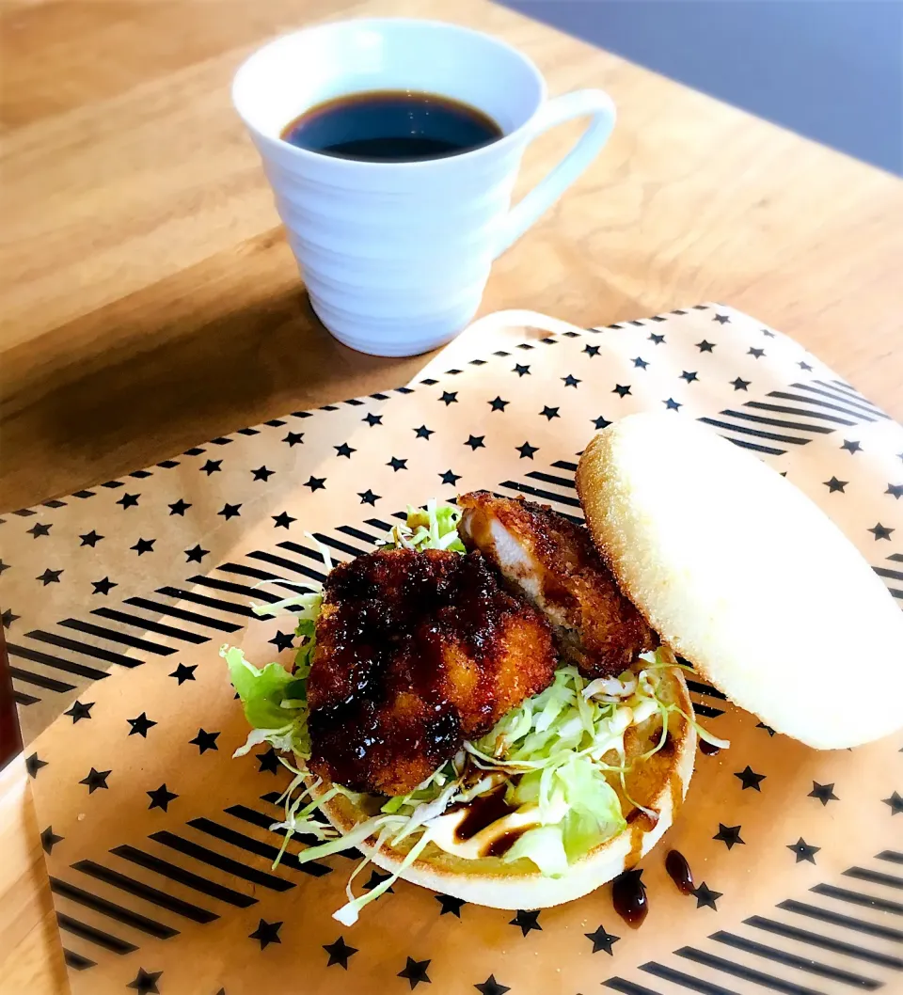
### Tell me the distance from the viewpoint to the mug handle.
39 centimetres

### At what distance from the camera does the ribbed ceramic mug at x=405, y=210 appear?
35 centimetres

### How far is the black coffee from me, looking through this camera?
38 centimetres

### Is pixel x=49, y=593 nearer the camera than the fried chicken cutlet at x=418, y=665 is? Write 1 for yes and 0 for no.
0

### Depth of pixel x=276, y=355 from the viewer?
42 centimetres

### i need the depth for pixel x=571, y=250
47 centimetres

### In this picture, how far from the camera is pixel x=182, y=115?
53 centimetres

